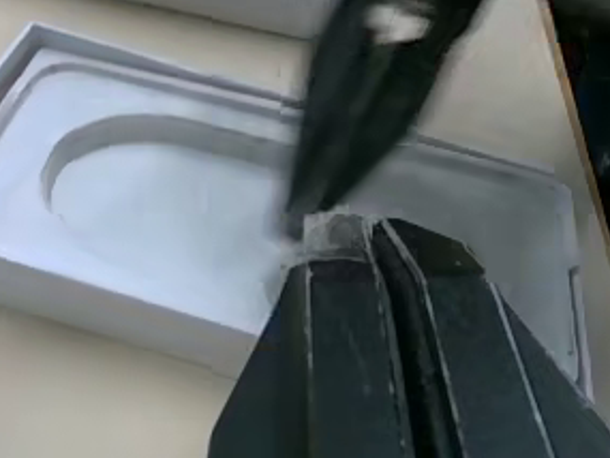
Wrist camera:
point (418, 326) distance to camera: 73 mm.
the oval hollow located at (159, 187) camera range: 244 mm.
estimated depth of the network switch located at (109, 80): Not found.
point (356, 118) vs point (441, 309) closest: Point (441, 309).
